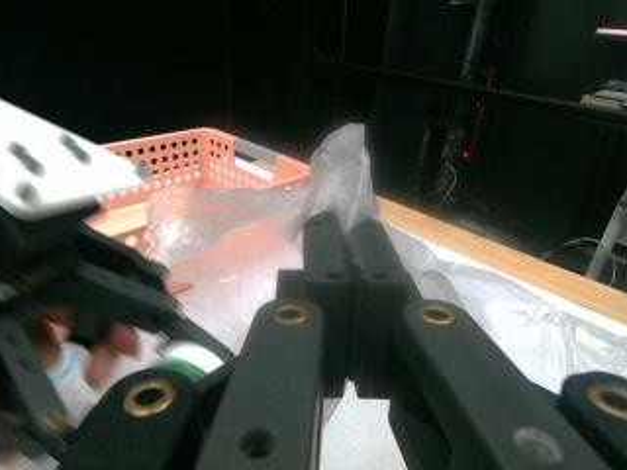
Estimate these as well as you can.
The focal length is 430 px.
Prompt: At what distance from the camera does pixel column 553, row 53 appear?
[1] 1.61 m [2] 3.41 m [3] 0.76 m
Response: 1

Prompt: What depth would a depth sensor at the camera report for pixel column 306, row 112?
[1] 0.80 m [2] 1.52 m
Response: 2

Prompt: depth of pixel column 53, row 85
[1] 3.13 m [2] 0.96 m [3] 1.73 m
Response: 2

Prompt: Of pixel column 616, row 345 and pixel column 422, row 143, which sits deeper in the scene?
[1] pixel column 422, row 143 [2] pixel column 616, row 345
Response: 1

